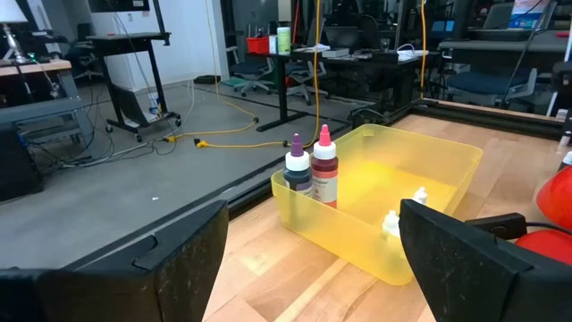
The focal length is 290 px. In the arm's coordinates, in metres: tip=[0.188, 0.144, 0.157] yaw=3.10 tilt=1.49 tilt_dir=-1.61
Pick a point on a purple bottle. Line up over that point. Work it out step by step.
Purple bottle: pixel (298, 165)
Spot straight below the gripper: below the picture
Error right in the picture ≈ -0.002 m
Error up in the picture ≈ 0.212 m
Picture right, in the arm's axes = (cos(yaw), sin(yaw)) = (cos(3.10), sin(3.10)) = (-0.999, 0.042)
Picture up, in the arm's axes = (-sin(yaw), cos(yaw)) = (-0.042, -0.999)
Move = error right * picture right + error up * picture up = -0.002 * (-0.999, 0.042) + 0.212 * (-0.042, -0.999) = (-0.007, -0.212) m
New position = tip + move = (0.188, 0.144) + (-0.007, -0.212) = (0.181, -0.068) m
Distance to move = sqrt((-0.007)^2 + (-0.212)^2) = 0.212 m
Lined up to begin with (within 0.02 m)? 0.212 >= 0.02, so no
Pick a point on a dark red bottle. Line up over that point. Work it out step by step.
Dark red bottle: pixel (325, 168)
Spot straight below the gripper: below the picture
Error right in the picture ≈ 0.033 m
Error up in the picture ≈ 0.233 m
Picture right, in the arm's axes = (cos(yaw), sin(yaw)) = (cos(3.10), sin(3.10)) = (-0.999, 0.042)
Picture up, in the arm's axes = (-sin(yaw), cos(yaw)) = (-0.042, -0.999)
Move = error right * picture right + error up * picture up = 0.033 * (-0.999, 0.042) + 0.233 * (-0.042, -0.999) = (-0.043, -0.231) m
New position = tip + move = (0.188, 0.144) + (-0.043, -0.231) = (0.145, -0.087) m
Distance to move = sqrt((-0.043)^2 + (-0.231)^2) = 0.235 m
Lined up to begin with (within 0.02 m)? 0.235 >= 0.02, so no
